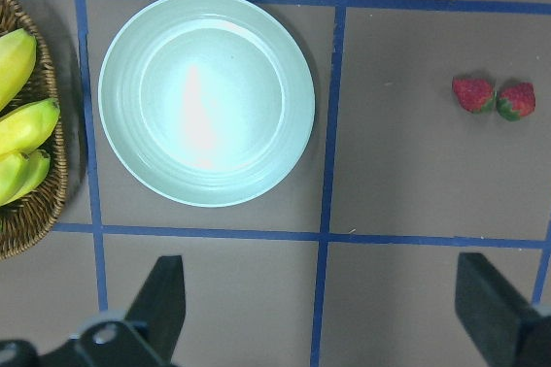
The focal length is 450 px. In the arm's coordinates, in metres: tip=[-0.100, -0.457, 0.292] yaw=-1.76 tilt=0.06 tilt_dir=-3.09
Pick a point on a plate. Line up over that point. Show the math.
Plate: at (206, 101)
Spot straight below the gripper: (301, 118)
Offset right in the picture ~ -0.090 m
Offset up in the picture ~ 0.016 m
Picture right, in the arm's axes = (cos(yaw), sin(yaw)) = (cos(-1.76), sin(-1.76)) = (-0.188, -0.982)
Picture up, in the arm's axes = (-sin(yaw), cos(yaw)) = (0.982, -0.188)
Move = offset right * picture right + offset up * picture up = -0.090 * (-0.188, -0.982) + 0.016 * (0.982, -0.188) = (0.033, 0.085) m
Goal = tip + move = (-0.100, -0.457) + (0.033, 0.085) = (-0.067, -0.372) m
Length of the move = sqrt(0.033**2 + 0.085**2) = 0.091 m
Already lined up (within 0.02 m)? 0.091 >= 0.02, so no
